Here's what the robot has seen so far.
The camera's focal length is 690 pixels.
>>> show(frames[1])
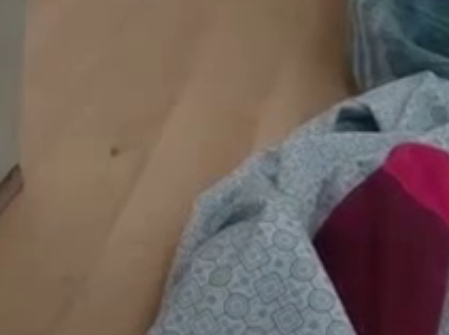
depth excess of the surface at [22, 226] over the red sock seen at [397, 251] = 8.5 cm.
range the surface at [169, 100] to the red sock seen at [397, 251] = 19.0 cm.
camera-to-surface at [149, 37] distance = 40.2 cm.
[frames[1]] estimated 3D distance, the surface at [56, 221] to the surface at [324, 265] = 13.6 cm.
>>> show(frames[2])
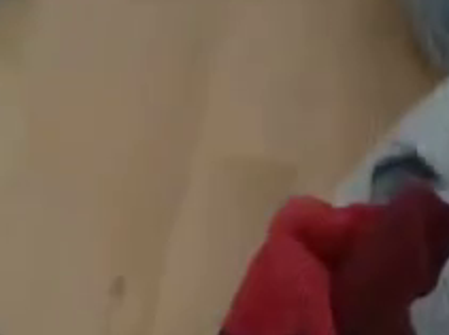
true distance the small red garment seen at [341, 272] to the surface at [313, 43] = 20.6 cm.
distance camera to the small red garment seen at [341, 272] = 11.2 cm.
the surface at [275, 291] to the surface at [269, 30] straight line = 21.7 cm.
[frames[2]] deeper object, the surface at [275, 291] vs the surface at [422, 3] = The surface at [422, 3].
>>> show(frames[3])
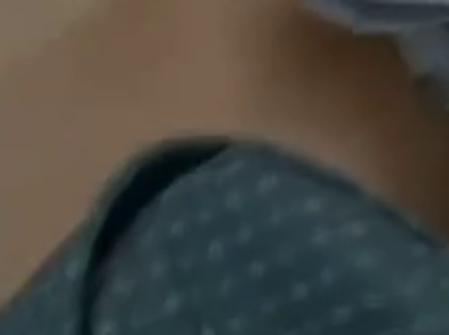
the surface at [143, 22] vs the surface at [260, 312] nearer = The surface at [260, 312].
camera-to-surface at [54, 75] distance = 21.2 cm.
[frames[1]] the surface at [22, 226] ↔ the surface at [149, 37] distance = 15.2 cm.
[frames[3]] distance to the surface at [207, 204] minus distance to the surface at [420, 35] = -5.5 cm.
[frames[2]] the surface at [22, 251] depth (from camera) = 27.6 cm.
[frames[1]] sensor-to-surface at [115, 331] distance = 26.8 cm.
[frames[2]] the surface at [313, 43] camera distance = 30.5 cm.
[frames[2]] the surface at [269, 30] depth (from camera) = 31.4 cm.
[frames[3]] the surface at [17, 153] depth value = 20.6 cm.
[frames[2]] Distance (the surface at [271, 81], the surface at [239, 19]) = 4.0 cm.
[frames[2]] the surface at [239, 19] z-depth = 32.1 cm.
